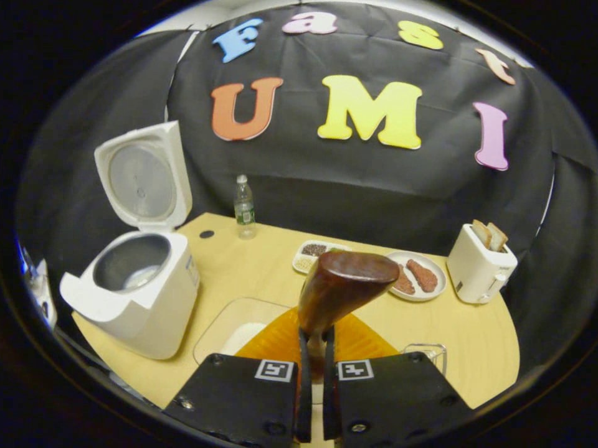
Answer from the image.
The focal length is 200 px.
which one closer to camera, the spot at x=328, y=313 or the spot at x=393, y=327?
the spot at x=328, y=313
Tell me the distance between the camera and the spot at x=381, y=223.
~67.7cm
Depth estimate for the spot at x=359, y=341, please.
~8.6cm
